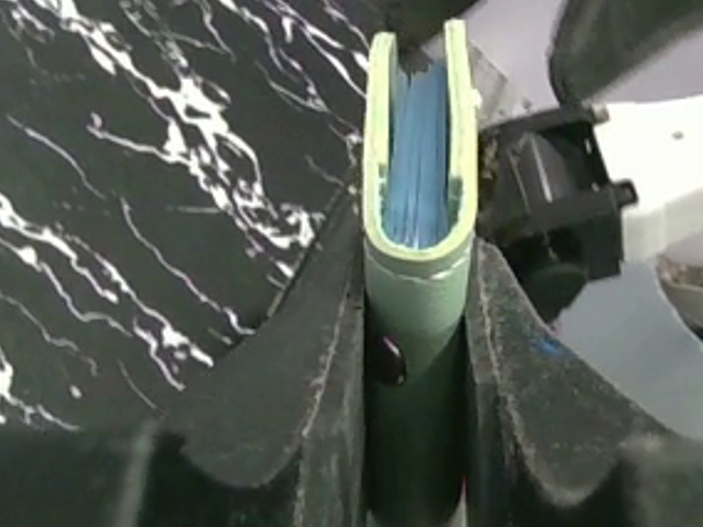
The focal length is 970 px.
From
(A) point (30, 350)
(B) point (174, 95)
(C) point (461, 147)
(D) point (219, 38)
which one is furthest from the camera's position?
(D) point (219, 38)

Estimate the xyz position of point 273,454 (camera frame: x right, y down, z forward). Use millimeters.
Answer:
(-5, 13, 70)

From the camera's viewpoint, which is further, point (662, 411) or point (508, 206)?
point (662, 411)

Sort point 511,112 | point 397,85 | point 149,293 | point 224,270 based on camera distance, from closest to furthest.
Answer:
point 397,85
point 149,293
point 224,270
point 511,112

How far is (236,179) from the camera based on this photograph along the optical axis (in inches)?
19.97

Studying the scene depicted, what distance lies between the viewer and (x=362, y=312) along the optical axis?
11.3cm

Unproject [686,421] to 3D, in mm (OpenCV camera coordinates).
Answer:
(241, 113, 694)

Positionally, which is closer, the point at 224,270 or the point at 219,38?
the point at 224,270

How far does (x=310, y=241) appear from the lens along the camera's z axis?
0.523 m

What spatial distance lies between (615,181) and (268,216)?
0.595 ft

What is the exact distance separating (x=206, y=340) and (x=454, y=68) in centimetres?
31.4

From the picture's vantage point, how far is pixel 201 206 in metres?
0.482

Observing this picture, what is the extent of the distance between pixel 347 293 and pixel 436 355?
1.5 centimetres

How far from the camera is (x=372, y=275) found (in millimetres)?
116

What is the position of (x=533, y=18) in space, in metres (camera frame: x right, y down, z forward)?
(0.140, -0.188, 0.724)

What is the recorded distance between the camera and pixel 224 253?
1.563 feet

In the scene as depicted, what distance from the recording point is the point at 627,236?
17.31 inches

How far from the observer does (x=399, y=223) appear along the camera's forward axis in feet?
0.405

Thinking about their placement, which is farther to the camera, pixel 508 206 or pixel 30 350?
pixel 508 206

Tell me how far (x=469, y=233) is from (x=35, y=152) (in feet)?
1.162

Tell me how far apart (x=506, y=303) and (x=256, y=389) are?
1.42 inches

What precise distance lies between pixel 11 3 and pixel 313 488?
1.483ft

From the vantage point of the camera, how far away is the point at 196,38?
21.25 inches
